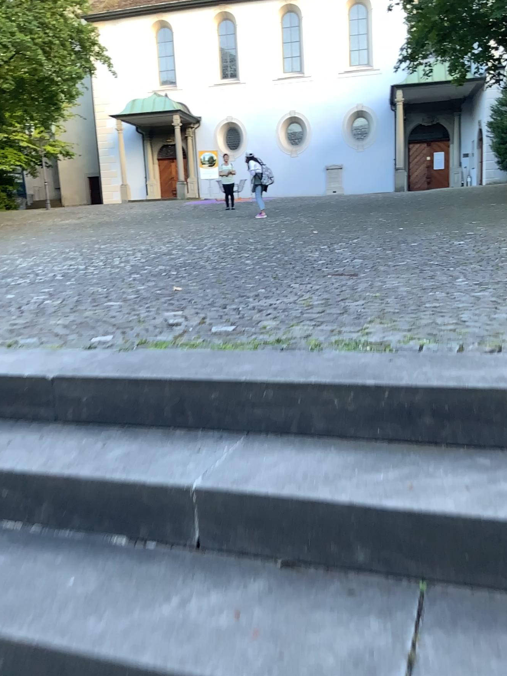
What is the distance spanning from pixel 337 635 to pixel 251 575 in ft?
0.81

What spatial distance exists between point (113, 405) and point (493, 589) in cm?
106

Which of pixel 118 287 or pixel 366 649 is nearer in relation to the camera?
pixel 366 649

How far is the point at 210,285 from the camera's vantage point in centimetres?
400

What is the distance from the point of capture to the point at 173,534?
1326 mm

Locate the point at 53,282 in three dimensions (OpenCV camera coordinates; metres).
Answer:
(-1.53, -0.43, 4.66)

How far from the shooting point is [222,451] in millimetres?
1501

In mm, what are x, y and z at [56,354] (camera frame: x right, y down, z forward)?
(-684, 55, 2120)

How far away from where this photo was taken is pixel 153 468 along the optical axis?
4.72ft

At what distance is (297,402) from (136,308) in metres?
1.99

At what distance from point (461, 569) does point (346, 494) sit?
9.9 inches

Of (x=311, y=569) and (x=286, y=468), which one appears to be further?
(x=286, y=468)

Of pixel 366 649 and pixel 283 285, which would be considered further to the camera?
pixel 283 285

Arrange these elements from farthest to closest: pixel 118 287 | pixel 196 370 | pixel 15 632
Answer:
1. pixel 118 287
2. pixel 196 370
3. pixel 15 632

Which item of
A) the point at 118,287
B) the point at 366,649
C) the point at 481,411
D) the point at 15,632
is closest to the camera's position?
the point at 366,649

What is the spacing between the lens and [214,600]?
116cm

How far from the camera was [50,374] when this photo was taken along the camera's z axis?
1835 mm

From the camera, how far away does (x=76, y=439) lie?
1.65 metres

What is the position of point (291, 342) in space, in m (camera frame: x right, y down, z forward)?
(0.13, 0.02, 2.14)

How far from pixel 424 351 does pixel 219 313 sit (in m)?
1.38

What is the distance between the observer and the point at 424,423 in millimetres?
1419

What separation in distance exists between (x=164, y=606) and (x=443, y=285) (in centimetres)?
270

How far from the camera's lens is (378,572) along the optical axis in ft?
3.90
